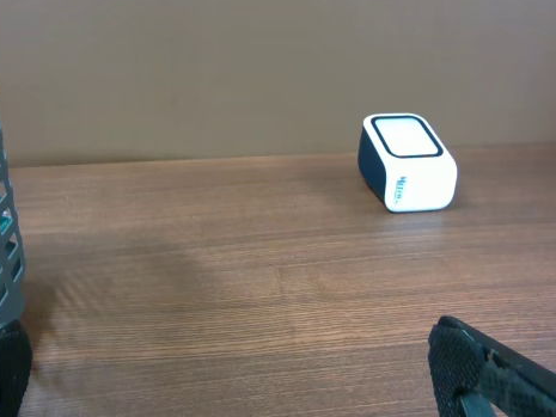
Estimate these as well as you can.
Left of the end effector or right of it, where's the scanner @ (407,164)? right
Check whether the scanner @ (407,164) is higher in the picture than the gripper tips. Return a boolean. true
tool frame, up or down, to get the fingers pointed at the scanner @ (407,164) down
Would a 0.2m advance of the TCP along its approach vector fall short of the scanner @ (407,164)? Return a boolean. true
